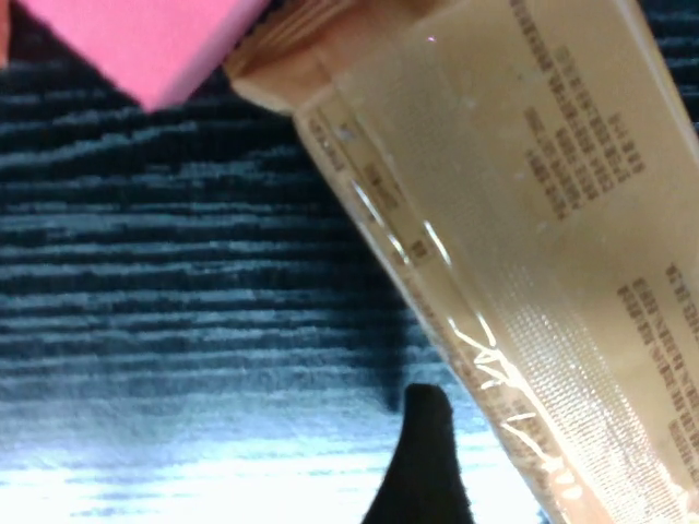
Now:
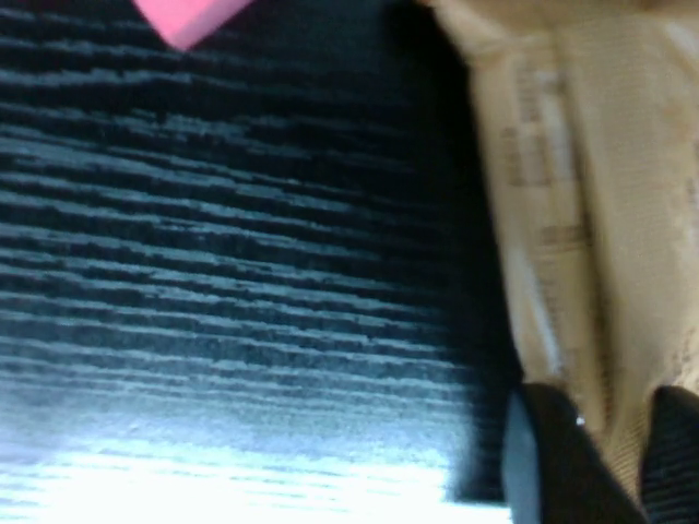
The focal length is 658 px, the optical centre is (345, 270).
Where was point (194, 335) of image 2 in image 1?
[245, 371]
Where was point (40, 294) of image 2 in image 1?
[92, 354]
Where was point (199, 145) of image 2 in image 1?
[216, 188]
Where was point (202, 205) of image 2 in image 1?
[229, 245]
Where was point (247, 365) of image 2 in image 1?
[301, 392]
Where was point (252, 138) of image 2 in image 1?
[266, 170]
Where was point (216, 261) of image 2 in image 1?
[253, 296]
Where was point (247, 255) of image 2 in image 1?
[283, 286]
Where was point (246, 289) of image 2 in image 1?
[287, 319]
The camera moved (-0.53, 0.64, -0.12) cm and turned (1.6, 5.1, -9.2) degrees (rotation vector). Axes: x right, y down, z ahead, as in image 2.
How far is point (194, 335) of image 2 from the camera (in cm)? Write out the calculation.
In image 1: (245, 371)
Lens distortion: small
With the camera's turn undone = (245, 371) rotated by (-1.6, -5.1, 9.2) degrees = (167, 369)
Parallax in y = 369 - 335 = 34 px
Pixels from centre = 369 - 270 = 99 px
Depth = (focal length * move down - pixels from centre * move ahead) / parallax = (658 * 0.64 - 99 * (-0.12)) / 34 = (421.12 - (-11.88)) / 34 = 433 / 34 = 12.7 cm
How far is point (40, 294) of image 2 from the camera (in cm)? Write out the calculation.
In image 1: (92, 354)
Lens distortion: small
With the camera's turn undone = (92, 354) rotated by (-1.6, -5.1, 9.2) degrees = (9, 328)
Parallax in y = 328 - 294 = 34 px
Pixels from centre = 328 - 270 = 58 px
Depth = (focal length * move down - pixels from centre * move ahead) / parallax = (658 * 0.64 - 58 * (-0.12)) / 34 = (421.12 - (-6.96)) / 34 = 428.08 / 34 = 12.6 cm
